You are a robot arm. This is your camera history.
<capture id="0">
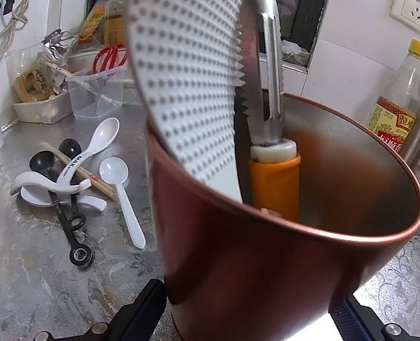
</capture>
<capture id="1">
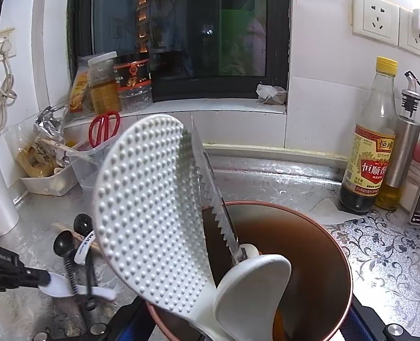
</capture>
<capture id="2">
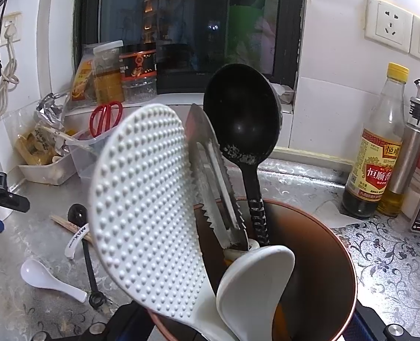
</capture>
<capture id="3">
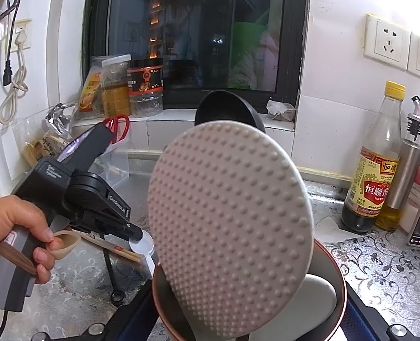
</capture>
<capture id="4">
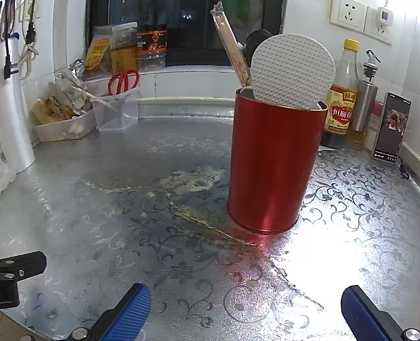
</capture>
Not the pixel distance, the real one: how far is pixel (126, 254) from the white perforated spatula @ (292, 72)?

22.7 centimeters.

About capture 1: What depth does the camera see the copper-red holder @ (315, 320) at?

9.8 centimeters.

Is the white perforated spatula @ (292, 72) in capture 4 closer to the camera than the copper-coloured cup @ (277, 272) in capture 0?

No.

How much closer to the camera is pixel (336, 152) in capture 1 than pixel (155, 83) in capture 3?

7.5 centimeters.

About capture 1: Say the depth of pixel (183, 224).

8.4 centimeters.

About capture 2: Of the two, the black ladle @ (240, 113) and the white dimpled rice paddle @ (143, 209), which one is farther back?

The black ladle.

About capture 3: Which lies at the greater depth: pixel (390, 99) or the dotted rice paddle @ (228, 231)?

Pixel (390, 99).

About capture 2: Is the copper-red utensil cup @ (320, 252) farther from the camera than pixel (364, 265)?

No.

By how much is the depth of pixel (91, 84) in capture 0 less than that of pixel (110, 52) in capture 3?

21.0 centimeters.

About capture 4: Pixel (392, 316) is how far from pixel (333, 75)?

22.5 centimeters.

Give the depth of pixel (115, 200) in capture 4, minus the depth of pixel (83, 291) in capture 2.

7.7 centimeters.

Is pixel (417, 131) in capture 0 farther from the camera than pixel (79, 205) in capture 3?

Yes.

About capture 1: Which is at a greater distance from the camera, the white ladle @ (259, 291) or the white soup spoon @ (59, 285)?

The white soup spoon.

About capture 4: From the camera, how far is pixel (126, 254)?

21.2 centimeters.

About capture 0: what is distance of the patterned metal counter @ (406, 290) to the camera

15.1 centimeters.

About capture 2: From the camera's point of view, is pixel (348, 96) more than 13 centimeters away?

Yes.

